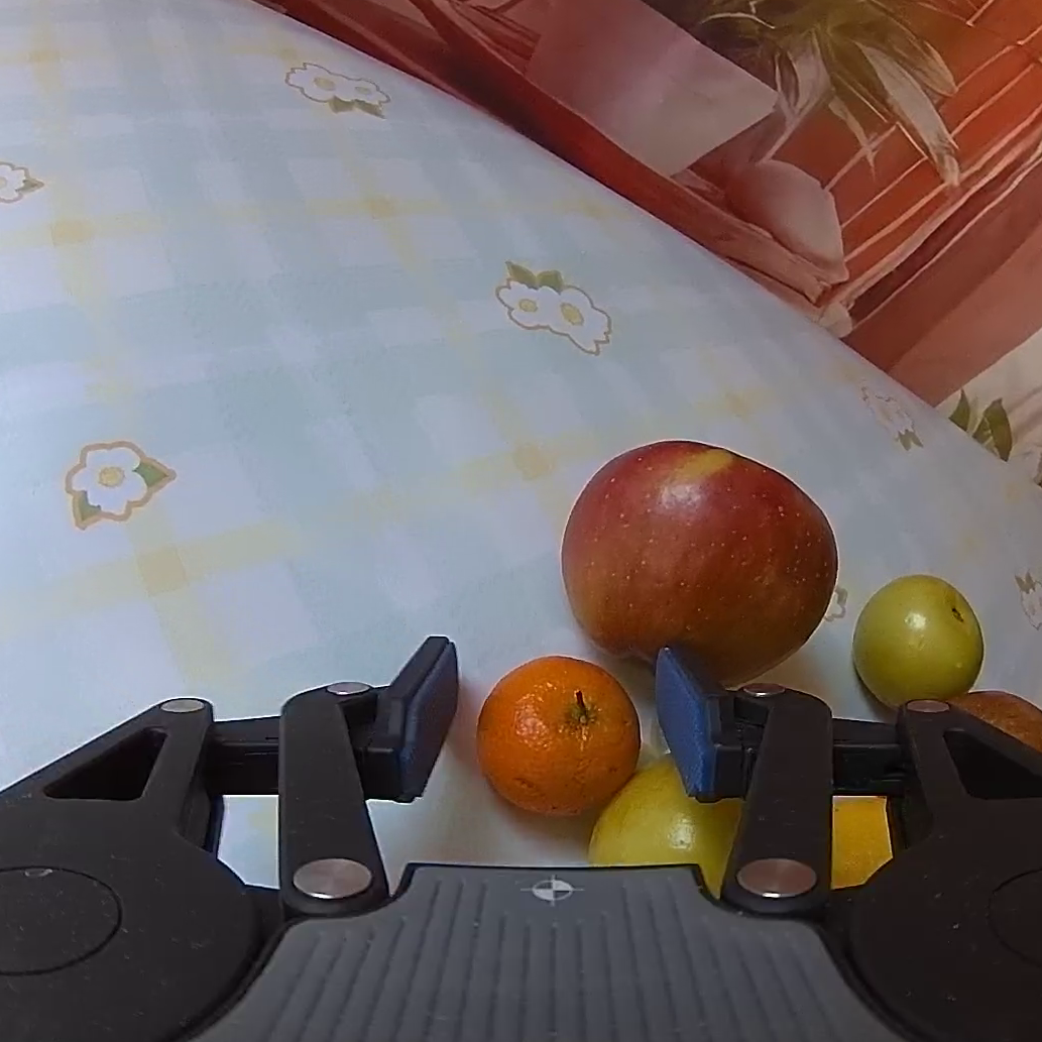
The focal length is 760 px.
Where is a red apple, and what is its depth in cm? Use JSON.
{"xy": [689, 544], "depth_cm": 16.6}
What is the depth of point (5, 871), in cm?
5.0
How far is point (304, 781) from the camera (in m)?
0.077
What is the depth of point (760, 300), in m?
0.357
